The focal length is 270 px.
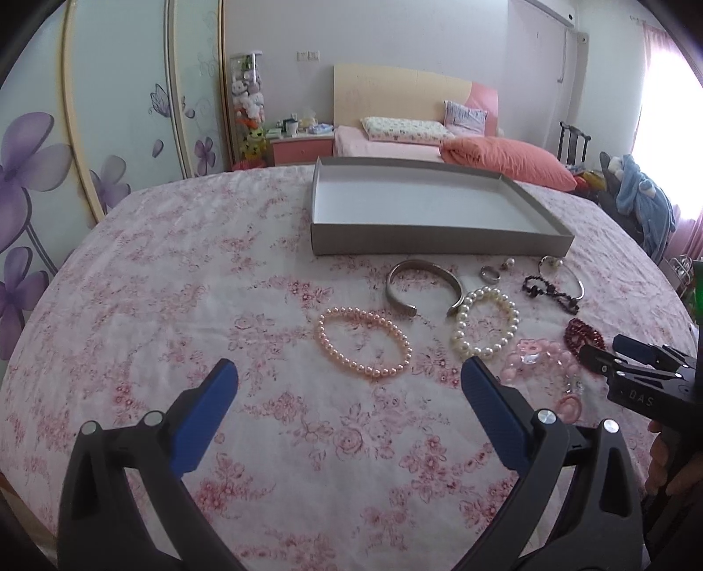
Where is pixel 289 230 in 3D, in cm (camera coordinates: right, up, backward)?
(-6.7, 6.1, -28.6)

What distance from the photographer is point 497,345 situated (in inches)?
6.93

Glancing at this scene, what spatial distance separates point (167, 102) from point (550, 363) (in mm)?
1667

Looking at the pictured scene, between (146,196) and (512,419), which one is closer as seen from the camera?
(512,419)

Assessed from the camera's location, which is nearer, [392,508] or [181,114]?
[392,508]

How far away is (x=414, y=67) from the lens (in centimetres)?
163.2

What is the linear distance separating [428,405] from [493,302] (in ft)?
0.387

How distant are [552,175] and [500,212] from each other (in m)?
1.196

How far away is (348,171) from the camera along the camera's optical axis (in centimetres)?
38.7

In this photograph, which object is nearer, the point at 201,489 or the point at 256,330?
the point at 201,489

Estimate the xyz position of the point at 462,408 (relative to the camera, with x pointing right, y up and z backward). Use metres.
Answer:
(0.071, -0.078, -0.149)

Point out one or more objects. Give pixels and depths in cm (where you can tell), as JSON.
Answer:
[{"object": "ring", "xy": [489, 273]}, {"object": "dark red bead necklace", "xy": [585, 336]}, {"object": "nightstand", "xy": [303, 147], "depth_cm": 175.0}, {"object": "black bead string", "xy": [549, 292]}, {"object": "thin silver bangle", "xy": [571, 275]}, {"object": "white pearl bracelet", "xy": [462, 325]}]

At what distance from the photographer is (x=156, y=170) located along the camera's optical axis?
954mm

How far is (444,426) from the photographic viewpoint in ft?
0.464

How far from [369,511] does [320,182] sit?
1.266ft

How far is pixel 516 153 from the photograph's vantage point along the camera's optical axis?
1.059 meters

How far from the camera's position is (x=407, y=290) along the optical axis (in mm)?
225

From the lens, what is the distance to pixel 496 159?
1040 mm
